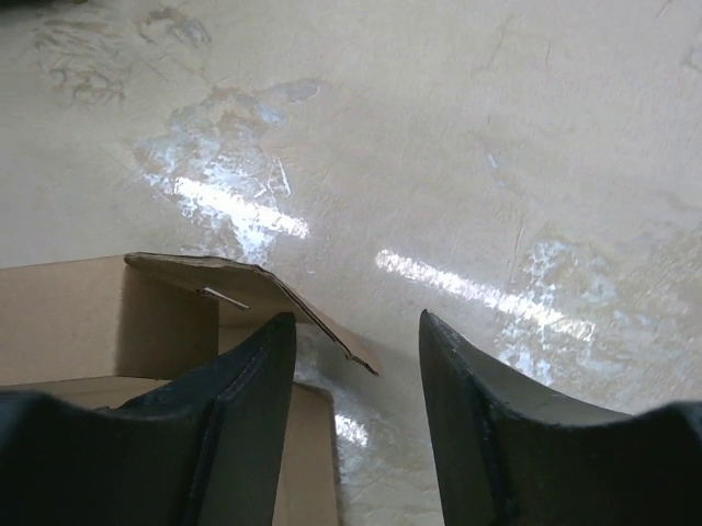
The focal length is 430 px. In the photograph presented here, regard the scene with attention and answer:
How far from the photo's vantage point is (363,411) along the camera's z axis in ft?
0.74

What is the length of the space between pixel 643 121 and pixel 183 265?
24.2cm

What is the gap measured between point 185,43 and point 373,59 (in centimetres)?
11.4

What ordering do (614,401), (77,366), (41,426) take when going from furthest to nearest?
(614,401), (77,366), (41,426)

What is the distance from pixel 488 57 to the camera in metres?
0.24

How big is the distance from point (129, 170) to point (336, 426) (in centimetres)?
18.8

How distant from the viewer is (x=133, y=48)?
259 mm

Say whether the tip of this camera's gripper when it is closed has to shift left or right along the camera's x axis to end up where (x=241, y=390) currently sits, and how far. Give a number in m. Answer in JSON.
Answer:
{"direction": "left", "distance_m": 0.021}

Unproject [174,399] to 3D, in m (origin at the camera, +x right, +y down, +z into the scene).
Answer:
(-0.032, 0.023, 0.074)

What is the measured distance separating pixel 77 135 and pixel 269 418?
0.794 ft

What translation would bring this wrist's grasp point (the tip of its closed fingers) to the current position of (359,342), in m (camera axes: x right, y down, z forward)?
(0.001, 0.020, 0.078)

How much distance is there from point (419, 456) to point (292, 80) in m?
0.22

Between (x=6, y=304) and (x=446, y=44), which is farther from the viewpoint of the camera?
(x=446, y=44)

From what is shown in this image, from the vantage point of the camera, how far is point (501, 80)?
0.24 m

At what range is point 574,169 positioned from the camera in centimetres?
22.8

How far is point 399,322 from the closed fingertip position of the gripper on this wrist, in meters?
0.08

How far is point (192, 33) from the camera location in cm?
25.6

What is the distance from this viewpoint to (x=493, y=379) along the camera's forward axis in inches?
3.41

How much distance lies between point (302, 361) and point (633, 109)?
0.22 meters

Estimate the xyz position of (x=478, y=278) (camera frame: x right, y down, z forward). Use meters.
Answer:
(0.062, 0.005, 0.226)

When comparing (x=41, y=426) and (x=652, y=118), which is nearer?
(x=41, y=426)

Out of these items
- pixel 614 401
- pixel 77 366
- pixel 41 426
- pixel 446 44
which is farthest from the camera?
pixel 446 44

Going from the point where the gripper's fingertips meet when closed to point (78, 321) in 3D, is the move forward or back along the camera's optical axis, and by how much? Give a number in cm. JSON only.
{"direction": "back", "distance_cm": 4.7}

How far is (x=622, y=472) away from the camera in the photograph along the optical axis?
0.04m

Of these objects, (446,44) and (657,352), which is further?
(446,44)

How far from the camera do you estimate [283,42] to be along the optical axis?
0.25 m

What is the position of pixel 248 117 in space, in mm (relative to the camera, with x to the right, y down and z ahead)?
(-64, -87, 247)
